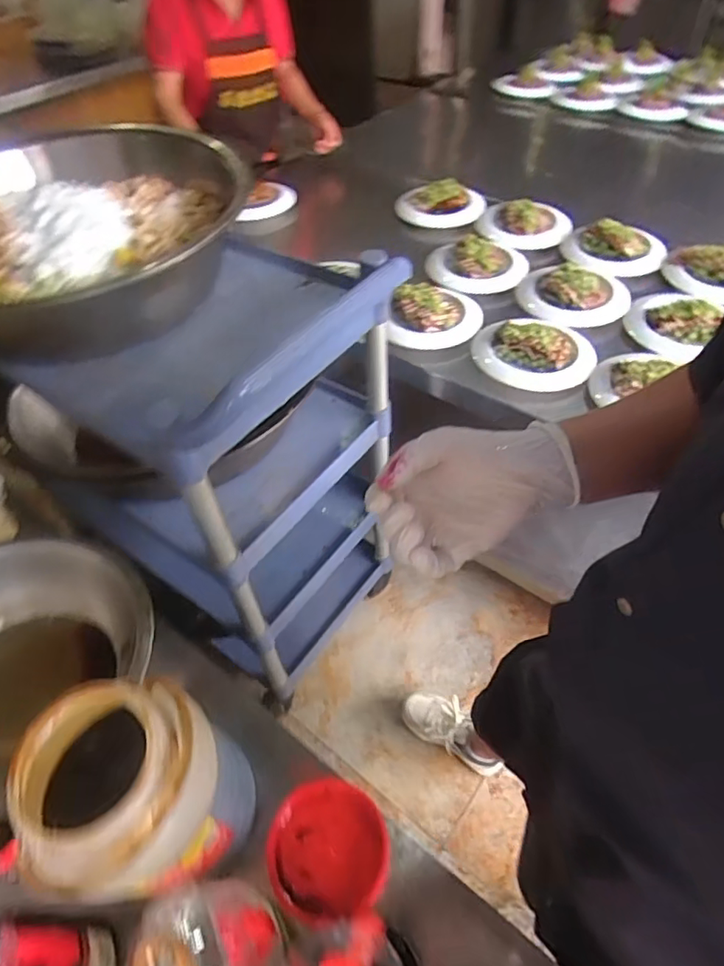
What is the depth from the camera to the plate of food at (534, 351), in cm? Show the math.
Edges: (473, 338), (591, 372)
Actual size across the view: about 25.7 cm
Apparent size = sqrt((591 - 473)^2 + (372 - 338)^2) = 123 px
Focal length: about 560 px
Distance = focal length * actual size / apparent size = 560 * 25.7 / 123 = 117.0 cm
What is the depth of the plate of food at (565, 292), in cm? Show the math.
Edges: (521, 281), (626, 312)
Actual size across the view: about 25.6 cm
Apparent size = sqrt((626 - 521)^2 + (312 - 281)^2) = 109 px
Distance = focal length * actual size / apparent size = 560 * 25.6 / 109 = 131.5 cm
